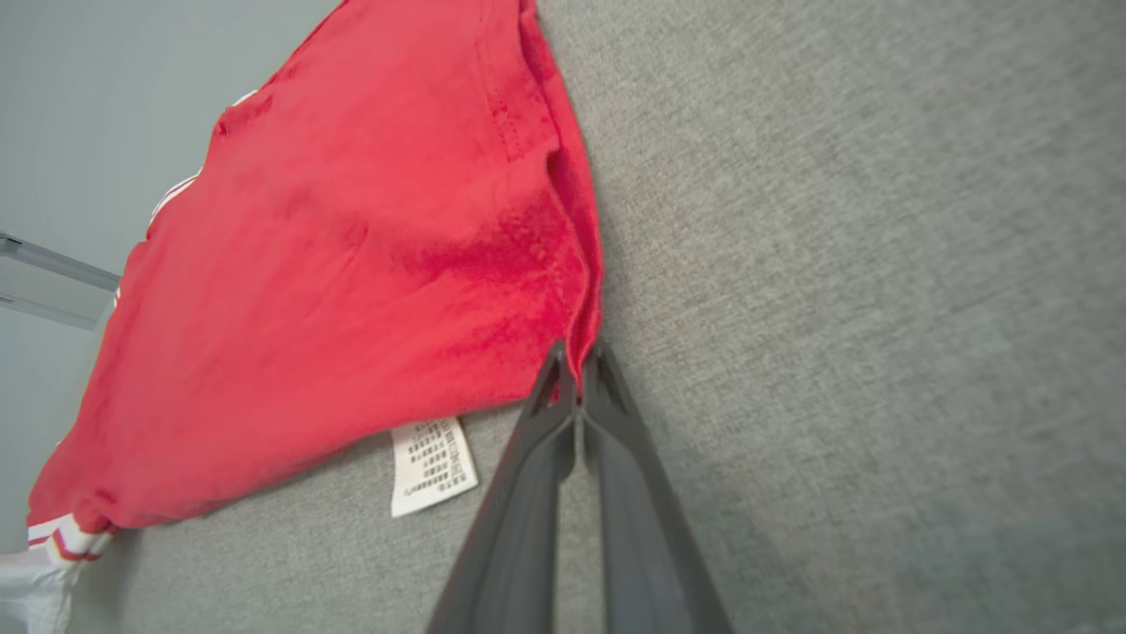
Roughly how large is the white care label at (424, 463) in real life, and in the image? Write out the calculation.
Real size: about 2.2 cm
Edges: (413, 424), (436, 503)
Apparent size = sqrt((436 - 413)^2 + (503 - 424)^2) = 82 px
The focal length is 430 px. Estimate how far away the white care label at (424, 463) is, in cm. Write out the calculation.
Distance from the camera = focal length * real size / apparent size = 430 * 2.2 / 82 = 11.5 cm
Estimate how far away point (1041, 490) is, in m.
0.060
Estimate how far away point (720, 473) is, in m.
0.081
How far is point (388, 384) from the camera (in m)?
0.118
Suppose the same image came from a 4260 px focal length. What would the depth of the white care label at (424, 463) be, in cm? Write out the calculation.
Distance from the camera = focal length * real size / apparent size = 4260 * 2.2 / 82 = 114.3 cm
